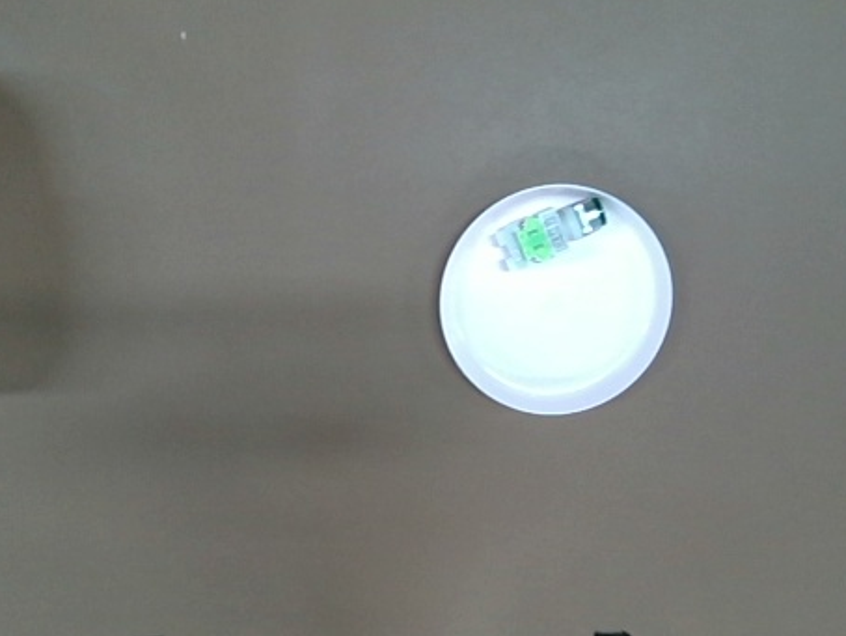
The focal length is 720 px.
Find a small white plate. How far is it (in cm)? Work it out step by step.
Position in the image: (550, 336)
Endpoints: (440, 299), (671, 299)
Size in pixels = 671 − 440 = 231 px
True size ≈ 18.5 cm
Distance = focal length × true size / size in pixels = 720 × 18.5 / 231 = 57.7 cm
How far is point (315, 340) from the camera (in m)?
0.60
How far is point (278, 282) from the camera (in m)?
0.59
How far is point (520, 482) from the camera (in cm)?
62.8
